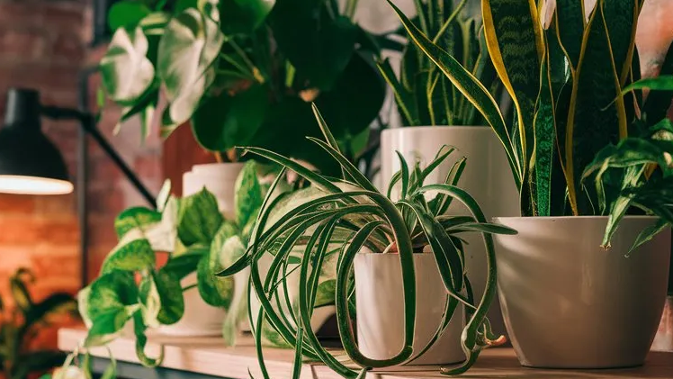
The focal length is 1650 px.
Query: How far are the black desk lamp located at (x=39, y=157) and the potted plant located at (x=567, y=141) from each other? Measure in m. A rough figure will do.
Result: 1.4 meters
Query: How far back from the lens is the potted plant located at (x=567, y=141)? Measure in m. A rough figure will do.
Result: 1.5 meters
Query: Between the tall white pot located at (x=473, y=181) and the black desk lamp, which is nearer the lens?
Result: the tall white pot
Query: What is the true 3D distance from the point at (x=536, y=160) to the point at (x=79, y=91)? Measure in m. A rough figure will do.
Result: 2.0 meters
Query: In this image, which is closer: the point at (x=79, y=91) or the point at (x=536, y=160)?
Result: the point at (x=536, y=160)
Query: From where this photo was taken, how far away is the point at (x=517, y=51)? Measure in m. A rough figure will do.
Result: 1.5 meters
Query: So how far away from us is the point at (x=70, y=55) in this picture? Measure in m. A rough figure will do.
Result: 3.3 meters
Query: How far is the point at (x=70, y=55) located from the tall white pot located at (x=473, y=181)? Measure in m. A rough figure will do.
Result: 1.8 meters
